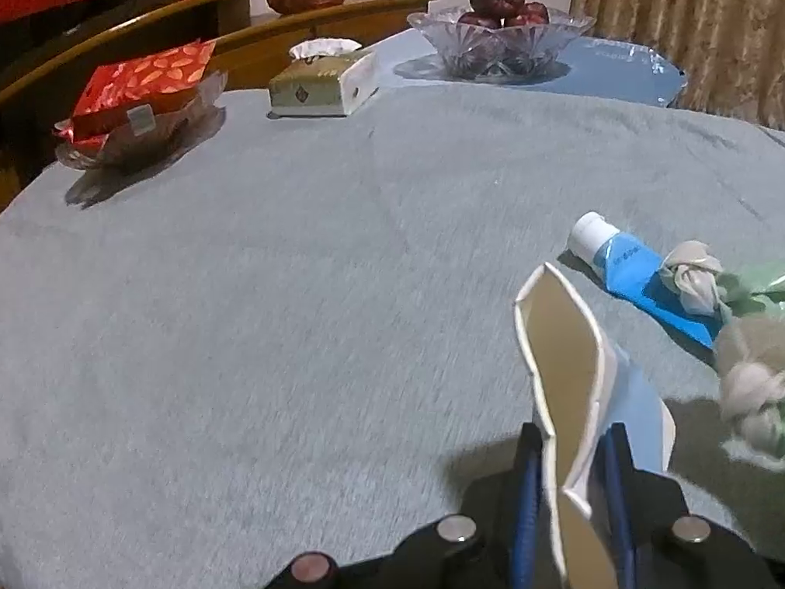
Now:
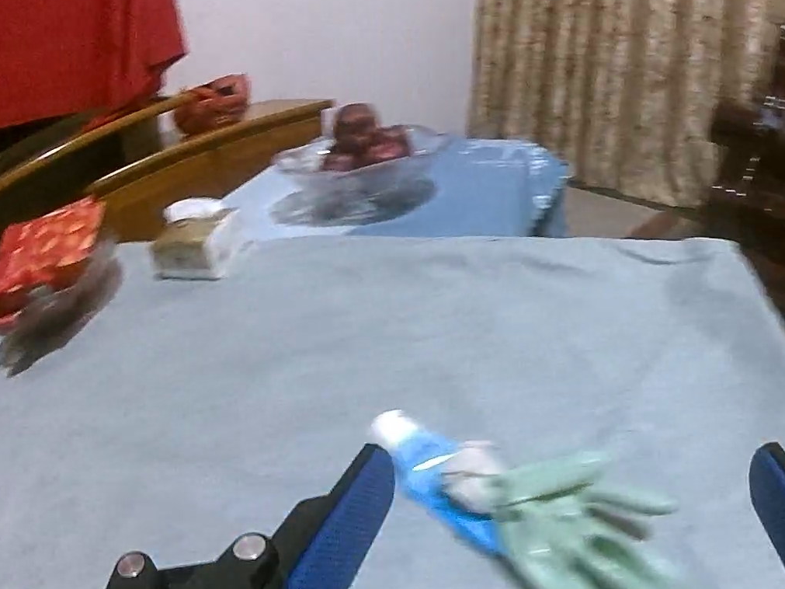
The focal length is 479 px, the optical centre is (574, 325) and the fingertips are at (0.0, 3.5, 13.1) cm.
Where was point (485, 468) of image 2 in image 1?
[710, 264]
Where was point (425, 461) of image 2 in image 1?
[628, 265]
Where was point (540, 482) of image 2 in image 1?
[772, 278]
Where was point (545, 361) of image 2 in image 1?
[722, 206]
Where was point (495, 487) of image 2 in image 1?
[719, 284]
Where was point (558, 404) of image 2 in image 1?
[742, 241]
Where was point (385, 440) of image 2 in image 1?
[587, 238]
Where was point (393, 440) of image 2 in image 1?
[596, 240]
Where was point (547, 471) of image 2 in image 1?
[775, 271]
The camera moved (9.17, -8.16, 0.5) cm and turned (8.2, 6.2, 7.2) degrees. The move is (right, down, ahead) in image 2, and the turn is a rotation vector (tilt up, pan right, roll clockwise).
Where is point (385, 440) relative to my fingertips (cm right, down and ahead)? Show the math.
Same point in image 1: (587, 238)
Lens distortion: too large to triangulate
Depth by eye ≈ 27.3 cm
Right of the camera ≈ -11.6 cm
Down from the camera ≈ 7.1 cm
From the fingertips = (right, down, depth) − fingertips = (-11.6, 7.1, 27.3) − (0.0, 3.5, 13.1) = (-11.6, 3.6, 14.2) cm
Between the fingers? no
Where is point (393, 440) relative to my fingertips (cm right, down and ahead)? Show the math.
Same point in image 1: (596, 240)
Lens distortion: too large to triangulate
Depth by eye ≈ 27.1 cm
Right of the camera ≈ -11.0 cm
Down from the camera ≈ 7.0 cm
From the fingertips = (right, down, depth) − fingertips = (-11.0, 7.0, 27.1) − (0.0, 3.5, 13.1) = (-11.0, 3.5, 14.0) cm
Between the fingers? no
